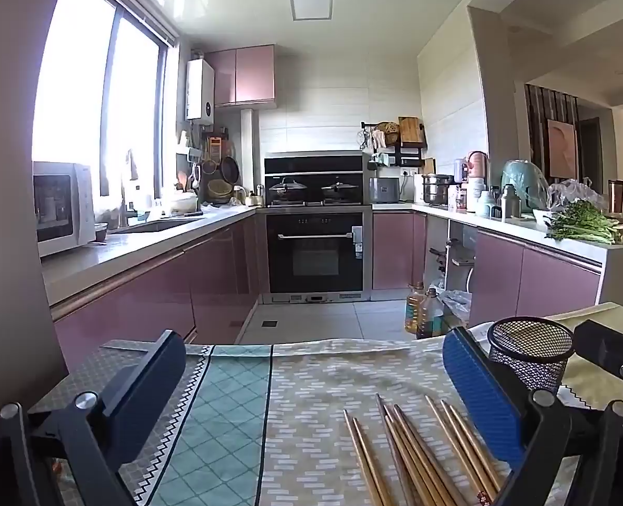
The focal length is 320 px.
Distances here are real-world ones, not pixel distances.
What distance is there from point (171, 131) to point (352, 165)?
5.340 feet

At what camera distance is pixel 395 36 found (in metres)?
2.312

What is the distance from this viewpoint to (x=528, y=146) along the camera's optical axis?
2868 mm

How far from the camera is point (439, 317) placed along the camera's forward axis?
186.1 cm

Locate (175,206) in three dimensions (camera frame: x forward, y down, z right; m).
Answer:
(2.051, -0.316, -0.935)

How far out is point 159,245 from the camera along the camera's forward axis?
94.3 centimetres

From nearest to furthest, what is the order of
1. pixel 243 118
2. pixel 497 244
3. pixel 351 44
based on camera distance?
pixel 497 244 → pixel 351 44 → pixel 243 118

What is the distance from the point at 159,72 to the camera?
208.9 cm

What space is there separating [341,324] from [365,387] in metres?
1.954

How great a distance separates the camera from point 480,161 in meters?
1.745

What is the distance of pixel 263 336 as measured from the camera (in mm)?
2100

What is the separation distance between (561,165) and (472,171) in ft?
7.359

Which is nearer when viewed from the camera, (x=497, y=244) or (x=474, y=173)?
(x=497, y=244)

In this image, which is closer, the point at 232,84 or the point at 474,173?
the point at 474,173

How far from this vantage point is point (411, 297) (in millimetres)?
2044

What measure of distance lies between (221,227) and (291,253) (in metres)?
0.958

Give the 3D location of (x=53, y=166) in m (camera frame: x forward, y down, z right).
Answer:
(0.635, -0.225, -0.699)

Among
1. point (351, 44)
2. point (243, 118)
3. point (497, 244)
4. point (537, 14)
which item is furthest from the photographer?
point (243, 118)

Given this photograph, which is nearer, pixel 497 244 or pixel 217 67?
pixel 497 244

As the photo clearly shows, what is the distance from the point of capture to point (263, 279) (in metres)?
2.647

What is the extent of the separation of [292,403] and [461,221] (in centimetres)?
150.5

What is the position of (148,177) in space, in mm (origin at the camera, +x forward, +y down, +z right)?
(2155, -557, -1233)

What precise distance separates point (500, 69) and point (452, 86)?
0.511 metres
